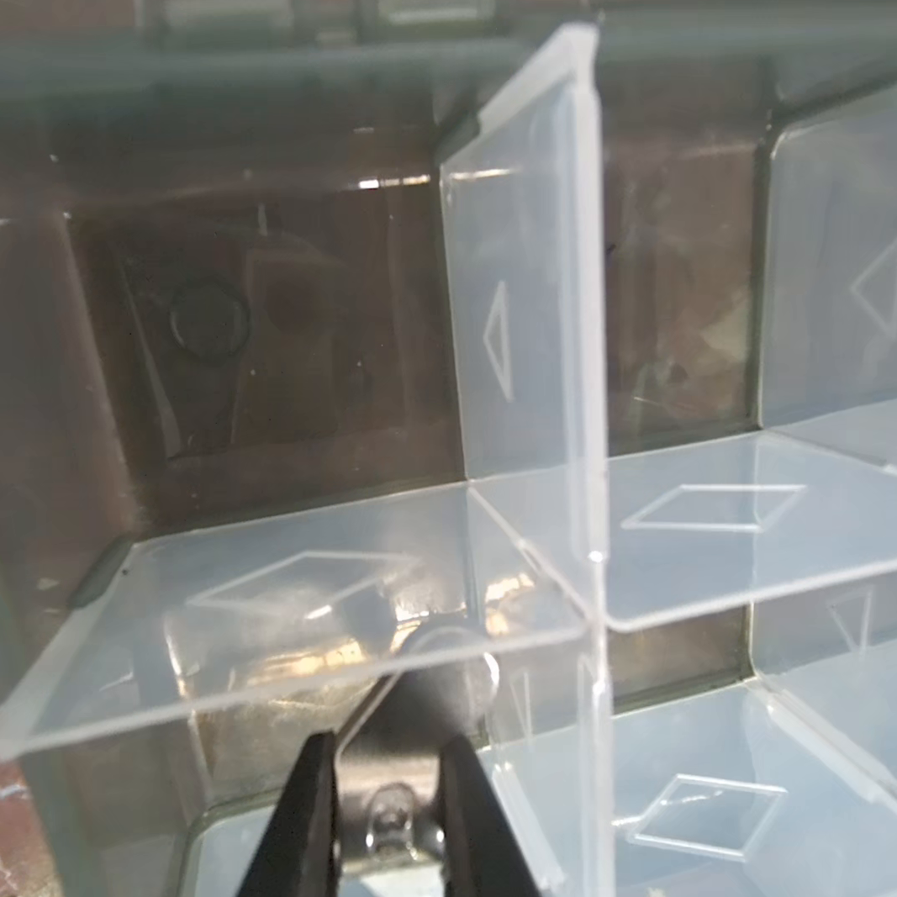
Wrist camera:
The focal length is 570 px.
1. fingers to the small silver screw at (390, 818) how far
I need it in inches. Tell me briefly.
The straight-line distance between the gripper tips and the small silver screw at (390, 818) is 0.4in.
